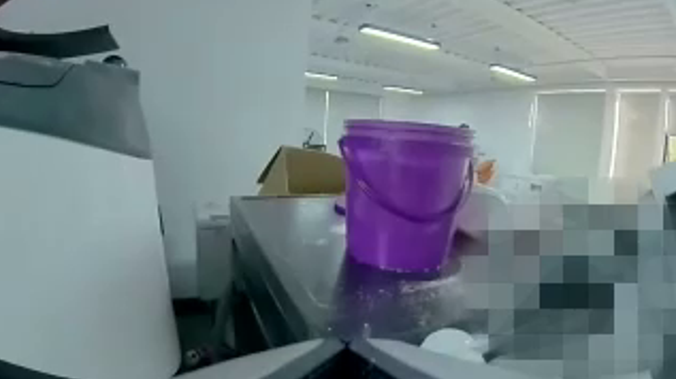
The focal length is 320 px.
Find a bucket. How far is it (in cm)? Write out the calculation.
Position in the image: (401, 194)
Opposite edges: (346, 199), (468, 199)
Apparent span = 468 - 346 = 122 px
True span: about 14.0 cm
Distance from the camera = focal length * true span / apparent span = 320 * 14.0 / 122 = 36.7 cm
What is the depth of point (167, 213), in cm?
142.5
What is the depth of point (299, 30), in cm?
157.8
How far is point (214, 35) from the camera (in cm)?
136.3
